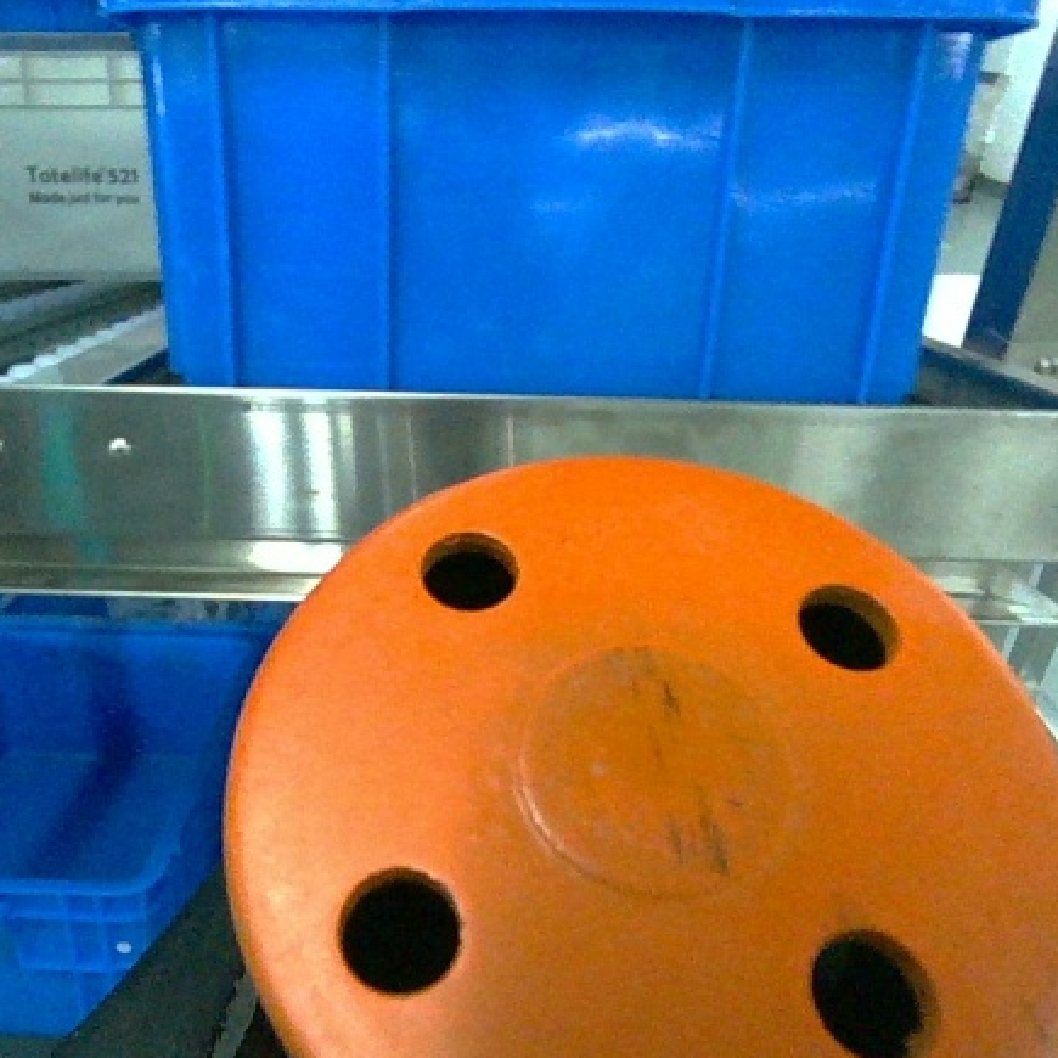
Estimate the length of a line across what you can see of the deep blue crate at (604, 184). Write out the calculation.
Real size ≈ 31.8 cm
Endpoints: (154, 184), (949, 184)
Size in the image = 949 − 154 = 795 px
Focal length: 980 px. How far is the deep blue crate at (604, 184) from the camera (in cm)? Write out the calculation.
Distance from the camera = focal length × real size / size in the image = 980 × 31.8 / 795 = 39.2 cm
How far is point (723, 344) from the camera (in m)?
0.408
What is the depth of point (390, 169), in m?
0.386
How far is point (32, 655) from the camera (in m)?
1.091
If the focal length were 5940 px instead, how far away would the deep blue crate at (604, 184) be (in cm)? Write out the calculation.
Distance from the camera = focal length × real size / size in the image = 5940 × 31.8 / 795 = 237.6 cm
